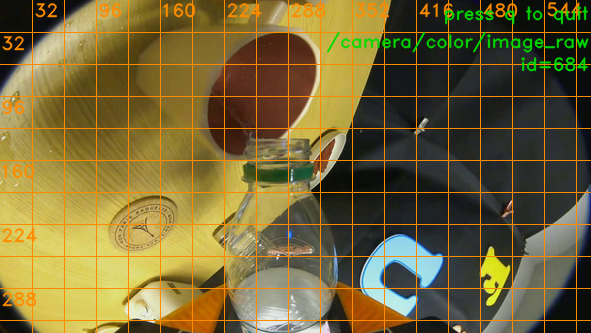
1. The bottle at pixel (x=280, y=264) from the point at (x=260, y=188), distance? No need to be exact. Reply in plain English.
A straight line from the bottle at pixel (x=280, y=264) to the point at (x=260, y=188) would be 39 millimetres long.
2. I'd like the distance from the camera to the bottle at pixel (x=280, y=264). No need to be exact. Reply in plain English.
The camera sees the bottle at pixel (x=280, y=264) at a depth of 82 millimetres.
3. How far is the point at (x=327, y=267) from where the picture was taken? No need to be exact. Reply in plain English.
The depth at the point at (x=327, y=267) is 88 millimetres.
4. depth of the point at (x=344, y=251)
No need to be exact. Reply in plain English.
From the lens, the point at (x=344, y=251) is about 593 millimetres away.
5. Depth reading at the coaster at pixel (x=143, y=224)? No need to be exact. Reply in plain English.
The z-distance from the camera to the coaster at pixel (x=143, y=224) is 199 millimetres.
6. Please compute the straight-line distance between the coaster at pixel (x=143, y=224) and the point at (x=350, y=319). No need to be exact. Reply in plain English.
The distance of the coaster at pixel (x=143, y=224) from the point at (x=350, y=319) is about 247 millimetres.
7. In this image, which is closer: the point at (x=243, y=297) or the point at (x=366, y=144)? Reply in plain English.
Measured from the camera, the closer of the point at (x=243, y=297) and the point at (x=366, y=144) is the point at (x=243, y=297).
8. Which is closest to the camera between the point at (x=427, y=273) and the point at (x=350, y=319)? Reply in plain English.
Out of the point at (x=427, y=273) and the point at (x=350, y=319), closest to the camera is the point at (x=350, y=319).
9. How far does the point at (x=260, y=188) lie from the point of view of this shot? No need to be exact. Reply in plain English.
The z-distance from the camera to the point at (x=260, y=188) is 89 millimetres.
